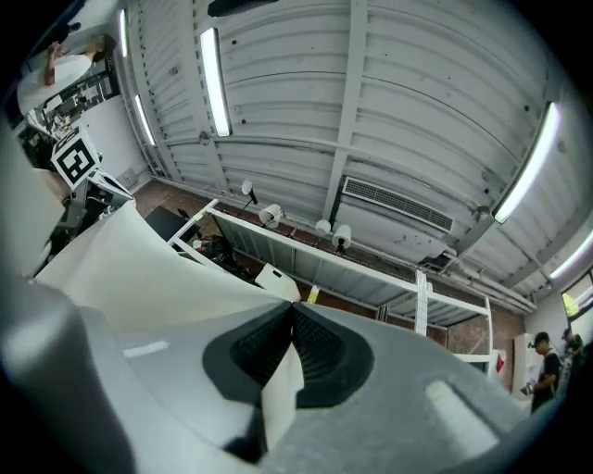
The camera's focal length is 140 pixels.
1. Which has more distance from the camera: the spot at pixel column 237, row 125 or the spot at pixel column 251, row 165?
spot at pixel column 251, row 165
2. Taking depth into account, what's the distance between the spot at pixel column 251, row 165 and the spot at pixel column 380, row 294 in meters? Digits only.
2.21
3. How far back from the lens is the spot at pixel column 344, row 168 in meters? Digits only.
1.40
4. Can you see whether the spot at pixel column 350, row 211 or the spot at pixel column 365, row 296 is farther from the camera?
spot at pixel column 350, row 211
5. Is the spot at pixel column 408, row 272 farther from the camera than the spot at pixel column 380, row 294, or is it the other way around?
spot at pixel column 408, row 272
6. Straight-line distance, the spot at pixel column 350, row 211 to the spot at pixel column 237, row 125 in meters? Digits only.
1.77
